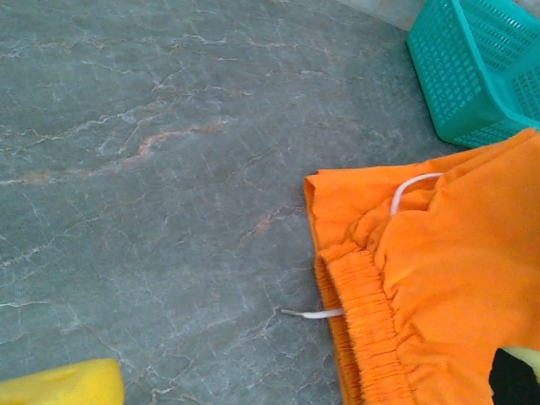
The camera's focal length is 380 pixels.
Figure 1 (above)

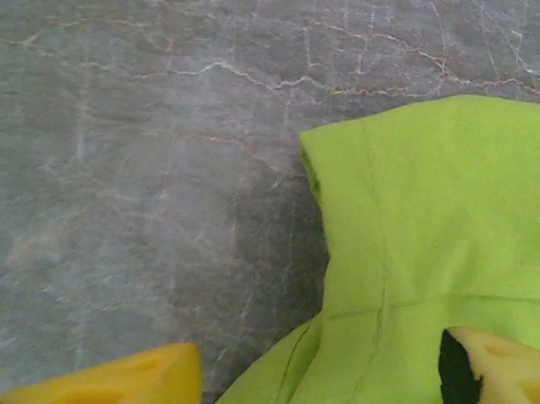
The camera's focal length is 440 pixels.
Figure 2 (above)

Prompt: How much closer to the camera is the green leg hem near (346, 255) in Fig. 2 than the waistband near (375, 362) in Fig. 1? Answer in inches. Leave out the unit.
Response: 6.9

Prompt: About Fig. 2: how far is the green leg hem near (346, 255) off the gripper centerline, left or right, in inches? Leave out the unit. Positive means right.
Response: 0.3

